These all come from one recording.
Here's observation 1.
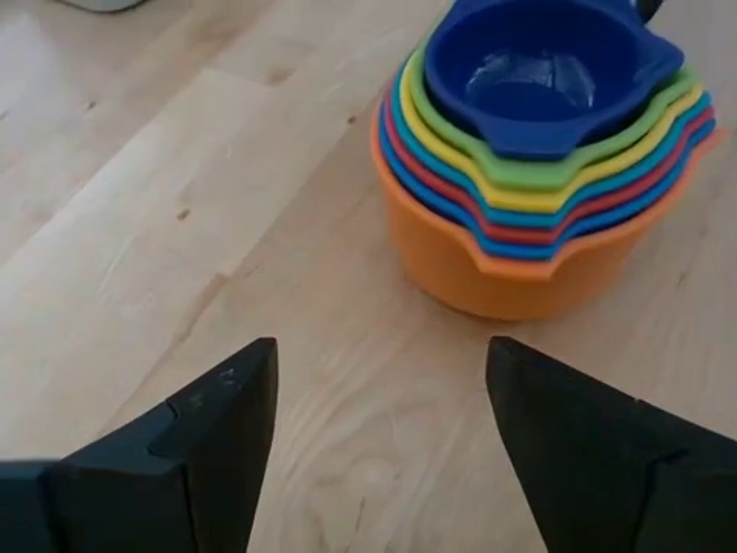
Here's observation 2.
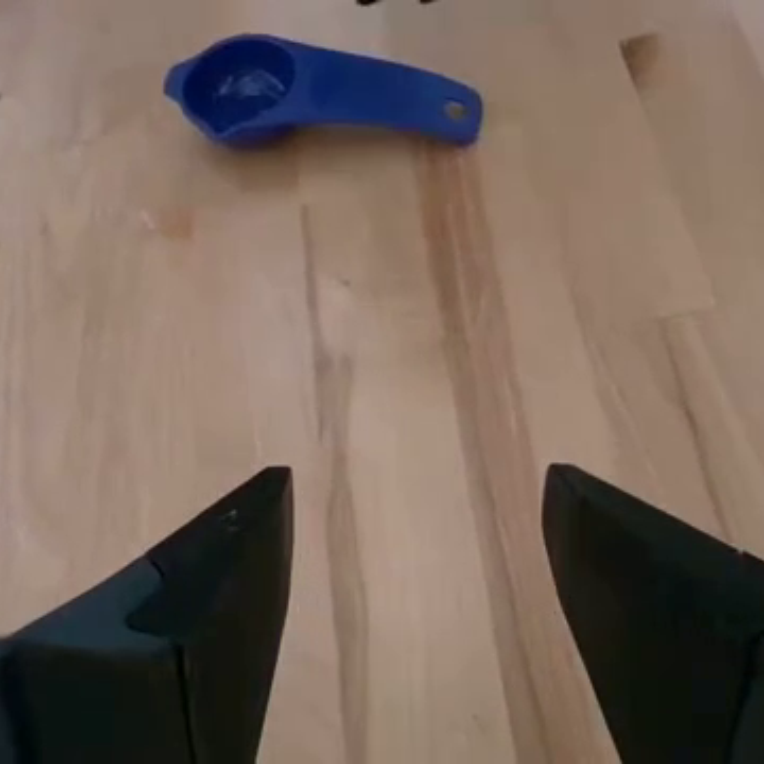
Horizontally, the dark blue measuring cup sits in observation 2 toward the left.
